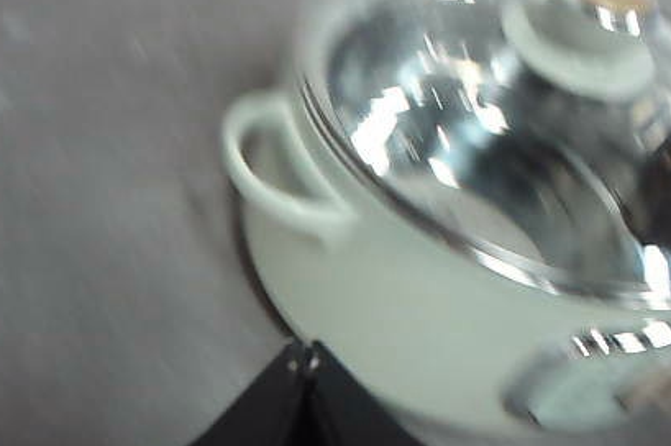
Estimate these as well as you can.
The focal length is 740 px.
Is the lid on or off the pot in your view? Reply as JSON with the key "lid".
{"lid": "on"}
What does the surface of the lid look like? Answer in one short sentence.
It is shiny, with bright reflections across it.
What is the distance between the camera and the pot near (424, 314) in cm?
30.2 centimeters
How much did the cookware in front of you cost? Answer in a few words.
I can't tell from the photo.
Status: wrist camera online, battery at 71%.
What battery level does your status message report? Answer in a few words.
71%
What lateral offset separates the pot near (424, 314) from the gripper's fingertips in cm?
4.8 centimeters right
